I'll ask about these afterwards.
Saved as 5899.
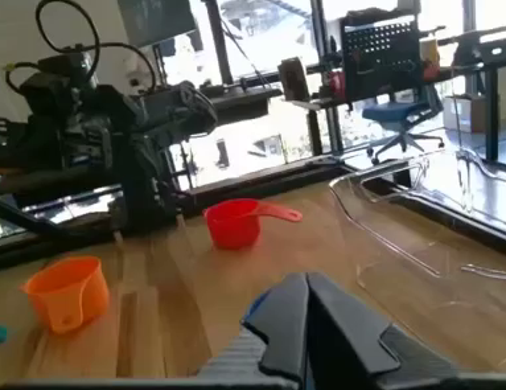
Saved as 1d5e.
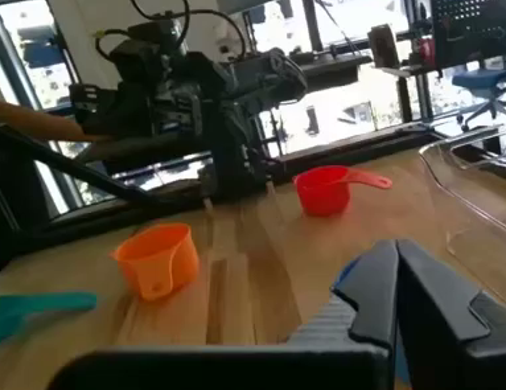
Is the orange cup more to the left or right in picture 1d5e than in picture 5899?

right

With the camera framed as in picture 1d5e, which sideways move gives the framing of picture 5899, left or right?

right

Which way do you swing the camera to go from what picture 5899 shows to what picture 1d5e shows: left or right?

left

